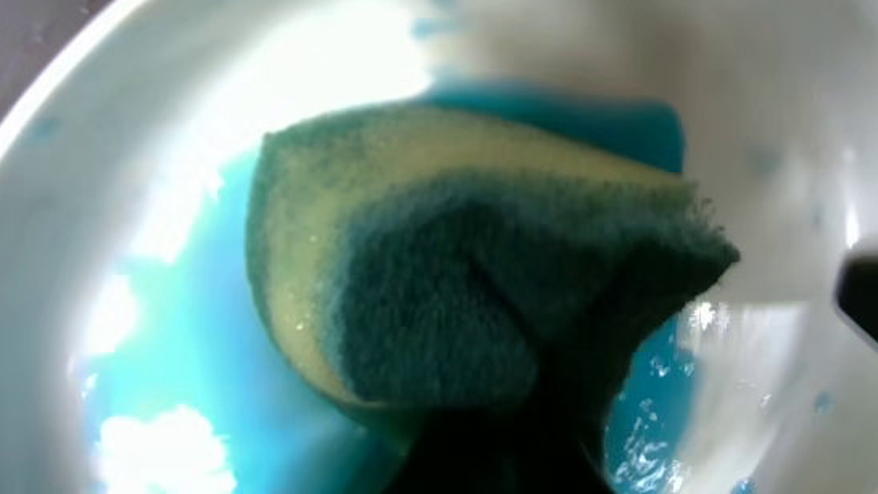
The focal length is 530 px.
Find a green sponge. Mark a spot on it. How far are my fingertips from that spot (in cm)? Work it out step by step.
Where the fingertips would meet: at (497, 390), depth ≈ 9.5 cm
Green sponge: at (471, 245), depth ≈ 8.0 cm
Forward = object depth - fingertip depth = 8.0 - 9.5 = -1.5 cm
Right of the fingertips ≈ -0.4 cm
Down from the fingertips ≈ -2.8 cm
Distance = √(forward² + right² + down²) = √((-1.5)² + (-0.4)² + (-2.8)²) = 3.2 cm
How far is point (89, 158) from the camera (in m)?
0.073
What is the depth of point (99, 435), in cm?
8.2
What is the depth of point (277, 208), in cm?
7.9
